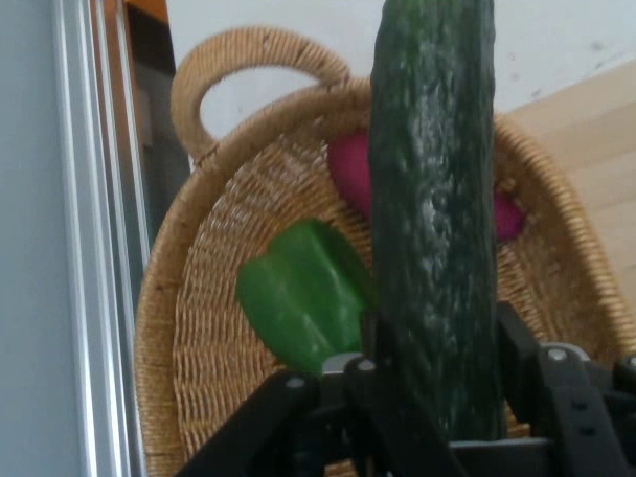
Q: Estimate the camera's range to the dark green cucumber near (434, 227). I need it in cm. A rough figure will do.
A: 16 cm.
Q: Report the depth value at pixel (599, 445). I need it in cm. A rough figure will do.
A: 10 cm.
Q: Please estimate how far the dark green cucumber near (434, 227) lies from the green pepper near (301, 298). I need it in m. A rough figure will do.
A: 0.19 m.
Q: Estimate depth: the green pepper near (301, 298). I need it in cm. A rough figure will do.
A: 34 cm.
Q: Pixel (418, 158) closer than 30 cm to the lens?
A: Yep.
